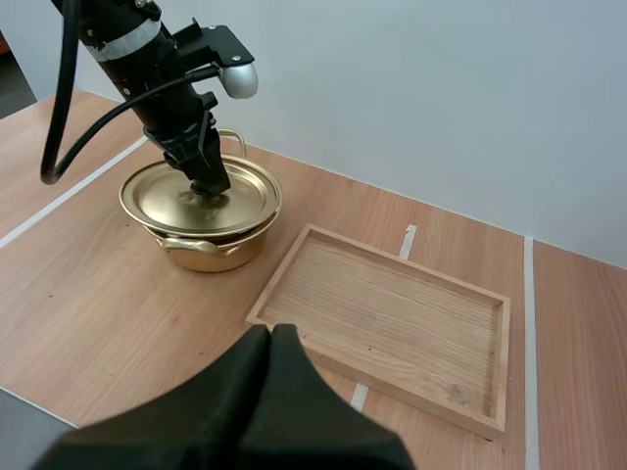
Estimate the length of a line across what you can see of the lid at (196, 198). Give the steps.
True size ≈ 16.8 cm
Edge pixels: (123, 206), (280, 189)
Apparent size = √((280 - 123)² + (206 - 189)²) = 158 px
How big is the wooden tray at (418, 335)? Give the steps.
True size ≈ 25.8 cm
Edge pixels: (275, 272), (505, 372)
Apparent size = √((505 - 275)² + (372 - 272)²) = 251 px
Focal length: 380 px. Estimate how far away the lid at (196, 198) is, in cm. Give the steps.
Depth = focal length · true size / apparent size = 380 · 16.8 / 158 = 40.4 cm
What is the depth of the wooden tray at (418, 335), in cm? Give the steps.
Depth = focal length · true size / apparent size = 380 · 25.8 / 251 = 39.1 cm
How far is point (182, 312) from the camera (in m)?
0.407
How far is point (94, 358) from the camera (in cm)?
36.3
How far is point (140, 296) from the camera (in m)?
0.416
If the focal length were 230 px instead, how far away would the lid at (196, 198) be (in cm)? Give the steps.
Depth = focal length · true size / apparent size = 230 · 16.8 / 158 = 24.5 cm
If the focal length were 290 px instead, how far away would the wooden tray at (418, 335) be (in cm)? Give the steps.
Depth = focal length · true size / apparent size = 290 · 25.8 / 251 = 29.8 cm
